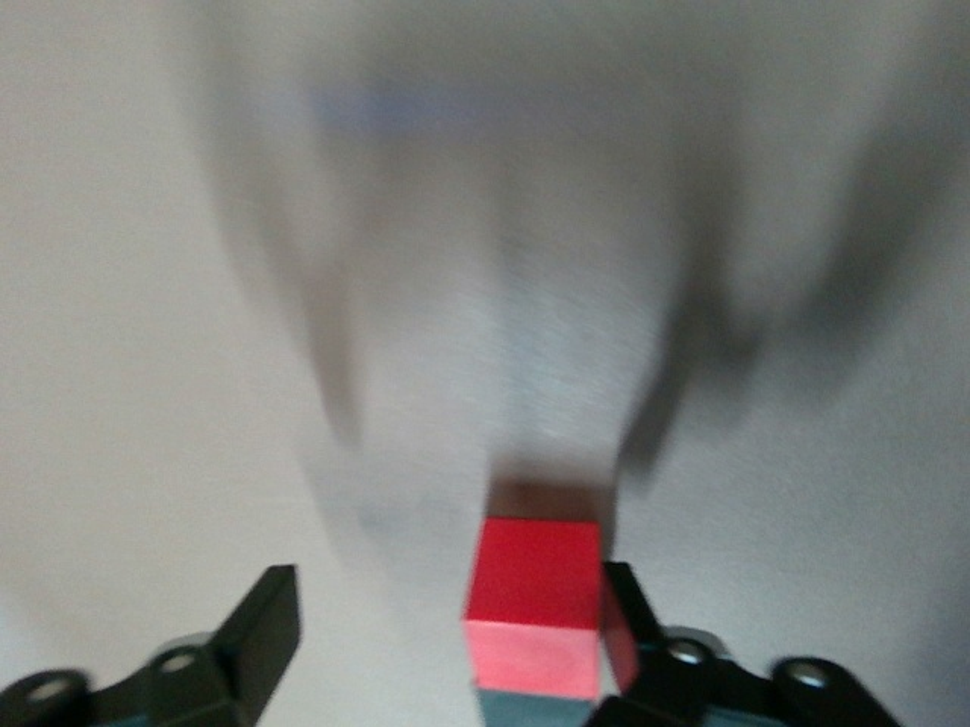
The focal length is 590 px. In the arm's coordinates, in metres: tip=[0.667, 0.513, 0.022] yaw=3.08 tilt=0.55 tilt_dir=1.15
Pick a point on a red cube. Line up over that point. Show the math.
Red cube: pixel (534, 606)
Where the gripper would land: (471, 504)
Gap right in the picture ≈ 0.025 m
Gap up in the picture ≈ 0.007 m (measured in the arm's xy plane; from this camera angle, the point appears below the landing spot)
Picture right, in the arm's axes = (cos(yaw), sin(yaw)) = (cos(3.08), sin(3.08)) = (-0.998, 0.062)
Picture up, in the arm's axes = (-sin(yaw), cos(yaw)) = (-0.062, -0.998)
Move = gap right · picture right + gap up · picture up = 0.025 · (-0.998, 0.062) + 0.007 · (-0.062, -0.998) = (-0.025, -0.005) m
New position = tip + move = (0.667, 0.513) + (-0.025, -0.005) = (0.642, 0.508) m
Distance to move = √((-0.025)² + (-0.005)²) = 0.025 m
Lined up before moving (within 0.02 m)? 0.025 ≥ 0.02, so no
